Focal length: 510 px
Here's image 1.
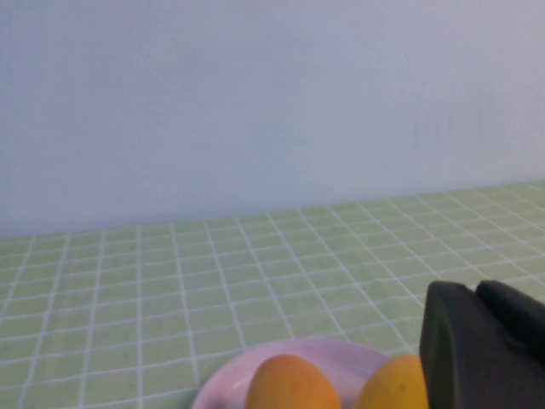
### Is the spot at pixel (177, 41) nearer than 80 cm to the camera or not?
yes

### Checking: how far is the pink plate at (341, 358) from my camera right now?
about 44.2 cm

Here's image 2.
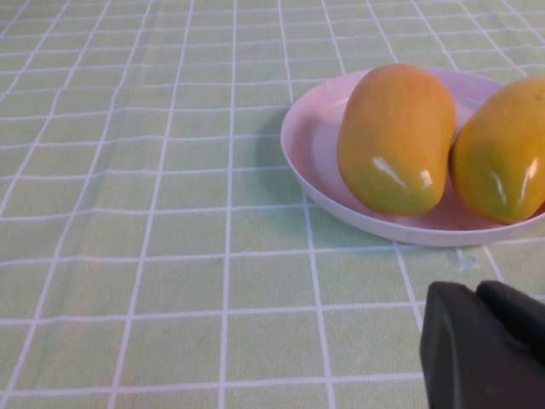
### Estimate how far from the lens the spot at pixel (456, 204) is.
about 30.1 cm

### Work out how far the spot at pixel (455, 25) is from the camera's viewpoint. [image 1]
about 72.1 cm

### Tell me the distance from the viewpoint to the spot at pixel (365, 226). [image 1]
about 70.7 cm

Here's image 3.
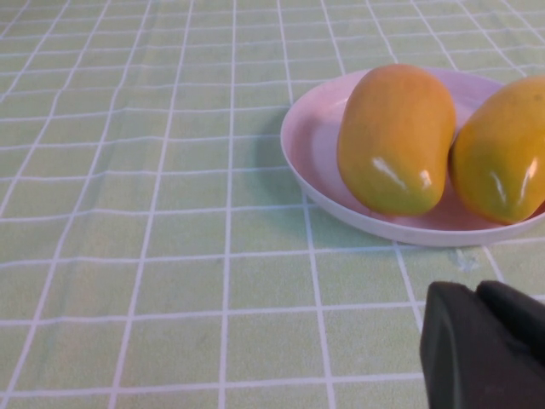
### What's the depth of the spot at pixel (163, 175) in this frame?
about 34.9 cm

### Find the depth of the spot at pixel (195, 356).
about 24.4 cm

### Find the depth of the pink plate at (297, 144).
about 35.5 cm

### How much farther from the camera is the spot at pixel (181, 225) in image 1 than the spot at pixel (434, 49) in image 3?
28.1 cm

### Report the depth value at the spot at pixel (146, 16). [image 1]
about 62.7 cm

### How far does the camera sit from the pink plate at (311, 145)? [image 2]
about 36.2 cm

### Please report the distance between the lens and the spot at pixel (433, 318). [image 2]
about 10.6 cm

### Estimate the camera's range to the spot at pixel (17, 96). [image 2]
about 43.8 cm

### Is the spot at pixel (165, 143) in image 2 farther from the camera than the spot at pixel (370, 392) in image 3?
yes

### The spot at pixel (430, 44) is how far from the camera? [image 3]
about 47.5 cm

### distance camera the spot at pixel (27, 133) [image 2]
about 39.5 cm

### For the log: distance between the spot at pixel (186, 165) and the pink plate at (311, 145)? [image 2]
about 8.9 cm

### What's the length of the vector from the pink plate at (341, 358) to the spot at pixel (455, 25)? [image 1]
about 51.4 cm

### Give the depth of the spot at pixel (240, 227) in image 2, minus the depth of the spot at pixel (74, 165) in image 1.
-37.9 cm

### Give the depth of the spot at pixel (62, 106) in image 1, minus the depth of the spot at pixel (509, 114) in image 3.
36.9 cm

